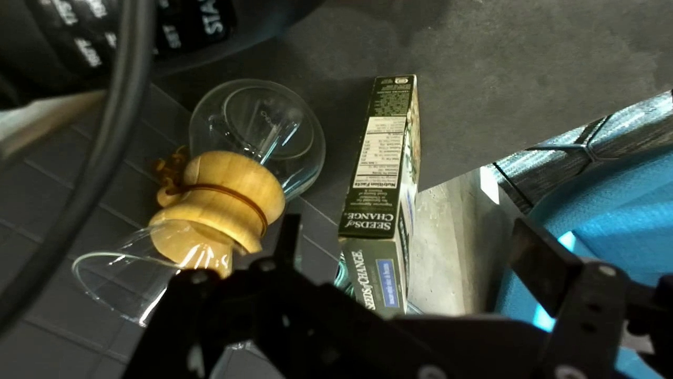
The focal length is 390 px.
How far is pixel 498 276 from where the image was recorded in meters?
1.303

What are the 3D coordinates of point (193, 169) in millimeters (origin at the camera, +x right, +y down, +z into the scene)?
(-118, -17, 318)

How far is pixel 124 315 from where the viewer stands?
11.83 inches

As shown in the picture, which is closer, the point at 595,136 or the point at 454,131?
the point at 454,131

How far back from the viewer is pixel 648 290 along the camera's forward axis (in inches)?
4.49

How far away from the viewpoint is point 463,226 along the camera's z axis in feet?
4.031

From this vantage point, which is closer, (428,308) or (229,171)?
(229,171)

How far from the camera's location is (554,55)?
299mm

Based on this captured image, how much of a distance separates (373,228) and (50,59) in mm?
165

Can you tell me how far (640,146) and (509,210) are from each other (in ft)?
1.632

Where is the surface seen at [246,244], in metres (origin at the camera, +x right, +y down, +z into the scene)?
(-0.066, 0.040, 0.282)

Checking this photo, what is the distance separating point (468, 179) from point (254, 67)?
1175mm

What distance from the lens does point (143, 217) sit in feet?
1.139

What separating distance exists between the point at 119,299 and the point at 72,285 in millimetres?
34

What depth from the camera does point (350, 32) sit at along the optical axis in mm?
325

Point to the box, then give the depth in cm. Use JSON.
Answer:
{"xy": [379, 152], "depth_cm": 27.1}

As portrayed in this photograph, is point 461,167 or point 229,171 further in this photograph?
point 461,167

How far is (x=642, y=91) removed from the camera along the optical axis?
0.303m

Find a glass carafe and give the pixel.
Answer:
[257,131]
